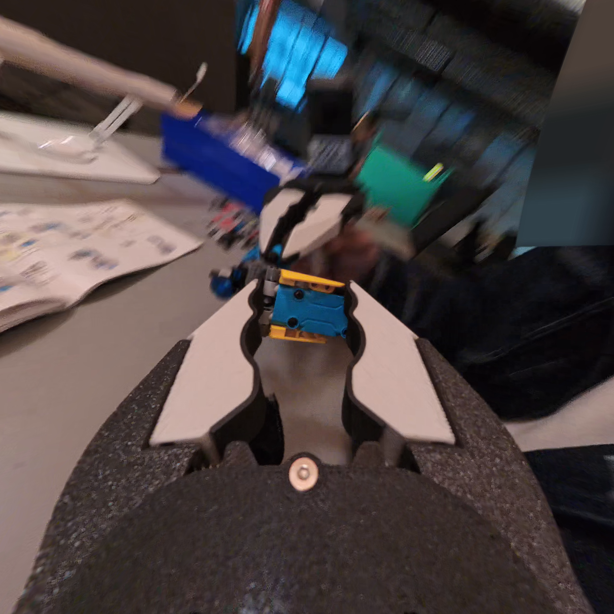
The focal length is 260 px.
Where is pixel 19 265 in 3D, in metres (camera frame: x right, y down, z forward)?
(-0.234, -0.034, 0.209)

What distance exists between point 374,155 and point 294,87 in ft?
16.483

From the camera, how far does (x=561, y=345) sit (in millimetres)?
262

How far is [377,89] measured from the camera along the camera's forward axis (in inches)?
193.44

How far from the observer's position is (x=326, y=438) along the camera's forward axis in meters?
0.221

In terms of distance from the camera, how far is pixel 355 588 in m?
0.038

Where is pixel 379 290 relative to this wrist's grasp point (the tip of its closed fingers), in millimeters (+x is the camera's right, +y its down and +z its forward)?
(97, -8, 191)

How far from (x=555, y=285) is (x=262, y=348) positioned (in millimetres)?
325

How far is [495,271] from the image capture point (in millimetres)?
352

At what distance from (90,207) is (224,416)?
380mm

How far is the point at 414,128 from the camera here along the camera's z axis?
4978mm

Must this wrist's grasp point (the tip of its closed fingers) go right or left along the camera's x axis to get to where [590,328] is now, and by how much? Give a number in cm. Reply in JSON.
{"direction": "right", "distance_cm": 27.4}

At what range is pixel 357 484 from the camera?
50 mm

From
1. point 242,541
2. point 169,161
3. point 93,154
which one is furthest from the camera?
point 169,161

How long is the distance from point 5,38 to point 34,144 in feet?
0.527

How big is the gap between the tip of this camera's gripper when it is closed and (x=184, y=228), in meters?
0.306

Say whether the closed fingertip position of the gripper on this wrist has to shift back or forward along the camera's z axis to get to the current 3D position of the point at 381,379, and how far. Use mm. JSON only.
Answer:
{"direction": "back", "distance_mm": 76}

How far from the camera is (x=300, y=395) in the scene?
244mm

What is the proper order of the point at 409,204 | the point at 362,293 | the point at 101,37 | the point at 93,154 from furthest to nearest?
the point at 409,204 > the point at 93,154 > the point at 101,37 > the point at 362,293

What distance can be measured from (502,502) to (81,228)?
0.373 metres

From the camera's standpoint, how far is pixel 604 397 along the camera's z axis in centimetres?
22.1

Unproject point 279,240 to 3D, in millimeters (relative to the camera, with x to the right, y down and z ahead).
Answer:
(-20, -47, 182)

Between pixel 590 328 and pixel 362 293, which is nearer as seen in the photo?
pixel 362 293

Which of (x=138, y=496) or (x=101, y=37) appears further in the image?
(x=101, y=37)

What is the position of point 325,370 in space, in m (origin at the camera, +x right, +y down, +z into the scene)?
(0.020, 0.070, 0.283)

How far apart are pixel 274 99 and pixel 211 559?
4877 mm

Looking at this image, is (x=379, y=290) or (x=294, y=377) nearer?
(x=294, y=377)
